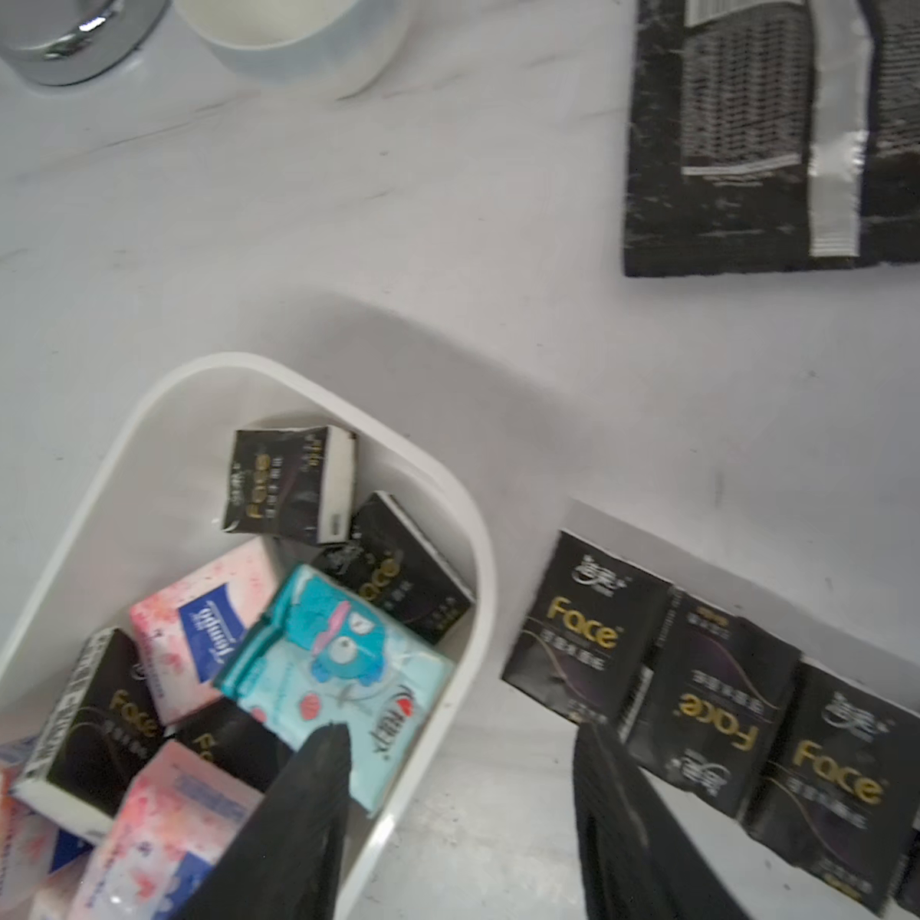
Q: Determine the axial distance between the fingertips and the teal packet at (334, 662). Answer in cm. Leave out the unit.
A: 7.2
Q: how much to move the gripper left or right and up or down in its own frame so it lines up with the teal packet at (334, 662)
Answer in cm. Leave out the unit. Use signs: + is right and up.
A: -4.7, -5.4
